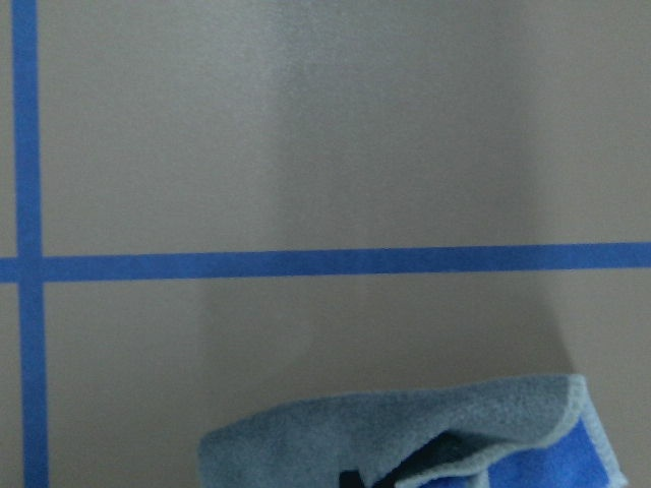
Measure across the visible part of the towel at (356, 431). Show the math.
Actual span ≈ 15.3 cm
Edge pixels: (214, 431), (603, 431)
Span in the image = 603 - 214 = 389 px
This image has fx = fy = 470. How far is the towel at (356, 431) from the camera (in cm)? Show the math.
Depth = focal length · actual span / span in the image = 470 · 15.3 / 389 = 18.5 cm
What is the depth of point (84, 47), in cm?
18.8
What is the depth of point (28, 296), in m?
0.188
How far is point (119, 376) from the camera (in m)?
0.190
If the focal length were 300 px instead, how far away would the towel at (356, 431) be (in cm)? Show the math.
Depth = focal length · actual span / span in the image = 300 · 15.3 / 389 = 11.8 cm
